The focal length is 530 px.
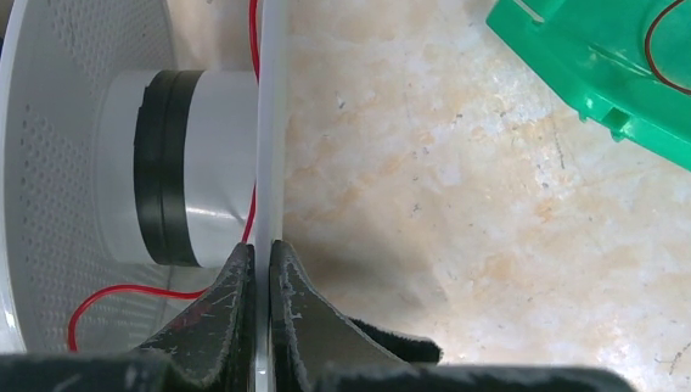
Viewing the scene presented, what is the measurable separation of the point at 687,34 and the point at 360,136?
16.3 centimetres

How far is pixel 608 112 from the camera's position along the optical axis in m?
0.20

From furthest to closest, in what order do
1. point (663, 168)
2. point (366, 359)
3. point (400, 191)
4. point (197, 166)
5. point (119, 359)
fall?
point (400, 191) → point (663, 168) → point (197, 166) → point (366, 359) → point (119, 359)

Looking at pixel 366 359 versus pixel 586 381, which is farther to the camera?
pixel 366 359

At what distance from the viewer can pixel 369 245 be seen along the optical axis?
35.4 centimetres

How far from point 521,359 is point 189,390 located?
0.36m

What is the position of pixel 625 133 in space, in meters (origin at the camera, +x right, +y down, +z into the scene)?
(0.102, -0.023, 0.205)

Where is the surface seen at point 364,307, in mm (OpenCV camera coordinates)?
(12, 78, 379)

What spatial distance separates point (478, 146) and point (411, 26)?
76 millimetres

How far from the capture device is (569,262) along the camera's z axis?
1.056ft

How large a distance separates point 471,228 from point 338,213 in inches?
3.25

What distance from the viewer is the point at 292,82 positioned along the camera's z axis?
31.3 centimetres

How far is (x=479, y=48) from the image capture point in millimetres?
278

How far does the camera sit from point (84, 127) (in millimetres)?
159

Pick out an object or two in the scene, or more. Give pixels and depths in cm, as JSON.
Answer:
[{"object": "green bin", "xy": [616, 29], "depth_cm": 25.7}]

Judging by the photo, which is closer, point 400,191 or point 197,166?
point 197,166

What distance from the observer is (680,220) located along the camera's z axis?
29.4 centimetres

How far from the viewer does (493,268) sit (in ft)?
1.11
